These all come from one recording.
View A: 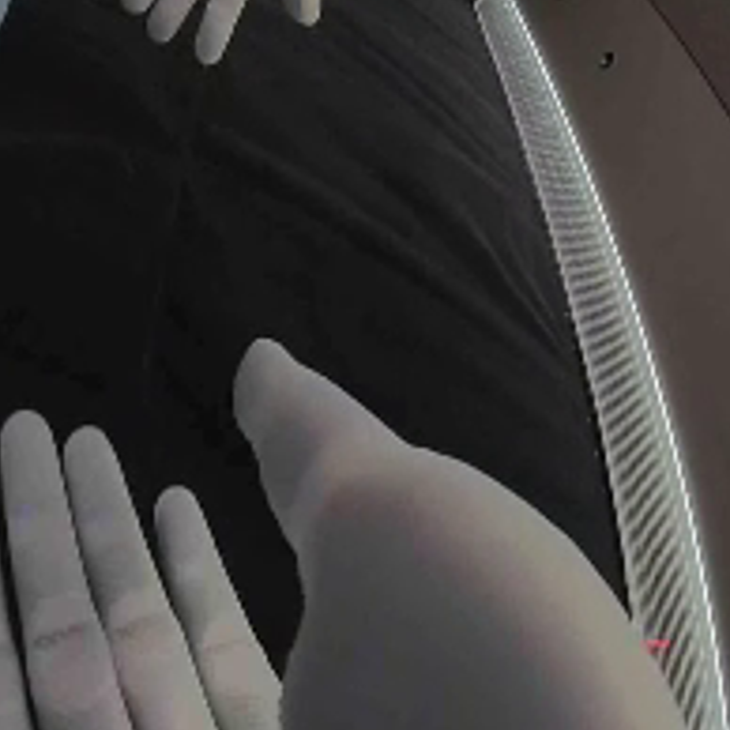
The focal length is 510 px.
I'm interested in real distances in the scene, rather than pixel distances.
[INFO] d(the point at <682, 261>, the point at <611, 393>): 0.41 meters.
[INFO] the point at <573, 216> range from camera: 1.81 meters.
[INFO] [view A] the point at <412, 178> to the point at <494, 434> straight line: 0.58 meters.
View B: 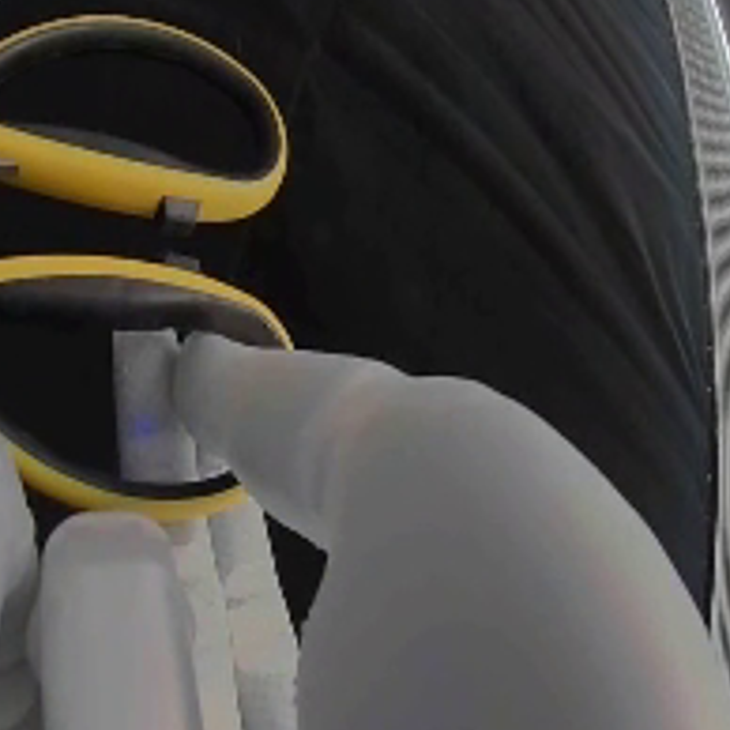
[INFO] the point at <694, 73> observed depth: 1.78 meters.
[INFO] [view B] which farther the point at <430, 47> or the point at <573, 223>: The point at <573, 223>.
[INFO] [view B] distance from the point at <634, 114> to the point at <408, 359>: 1.17 meters.
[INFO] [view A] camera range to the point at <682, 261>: 1.42 meters.
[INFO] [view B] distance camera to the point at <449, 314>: 0.72 meters.
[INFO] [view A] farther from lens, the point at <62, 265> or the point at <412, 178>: The point at <412, 178>.
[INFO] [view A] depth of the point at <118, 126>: 0.78 meters.
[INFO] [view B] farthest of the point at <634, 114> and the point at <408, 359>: The point at <634, 114>.
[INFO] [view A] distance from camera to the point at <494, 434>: 1.13 meters.
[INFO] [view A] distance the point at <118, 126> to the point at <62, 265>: 0.27 meters.
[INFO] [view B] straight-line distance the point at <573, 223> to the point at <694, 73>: 1.44 meters.
